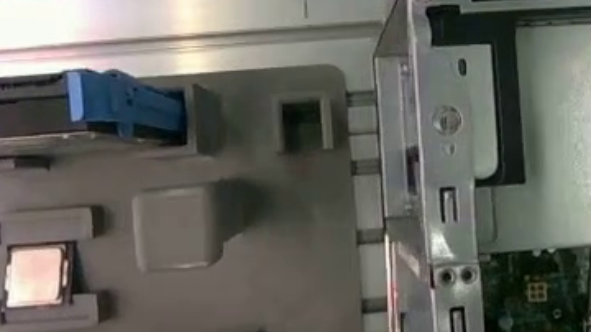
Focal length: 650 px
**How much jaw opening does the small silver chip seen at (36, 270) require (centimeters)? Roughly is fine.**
3 centimeters

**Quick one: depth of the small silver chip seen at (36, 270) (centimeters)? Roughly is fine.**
36 centimeters

